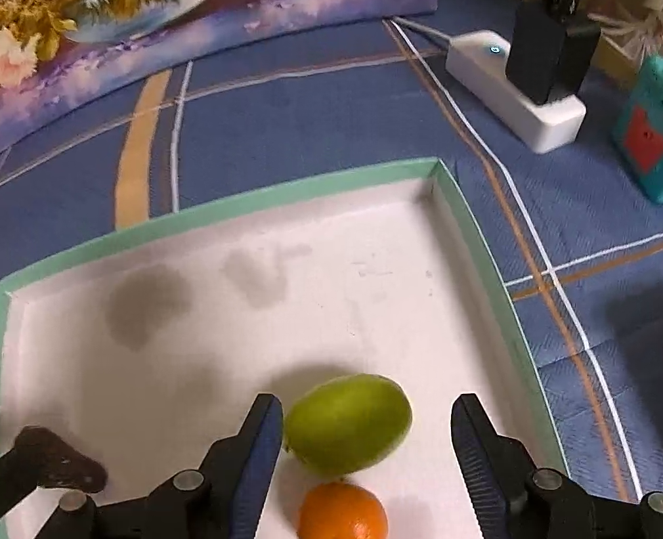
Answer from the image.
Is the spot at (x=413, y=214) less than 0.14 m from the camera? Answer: No.
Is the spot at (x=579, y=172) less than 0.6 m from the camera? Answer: Yes.
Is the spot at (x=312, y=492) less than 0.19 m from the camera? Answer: Yes.
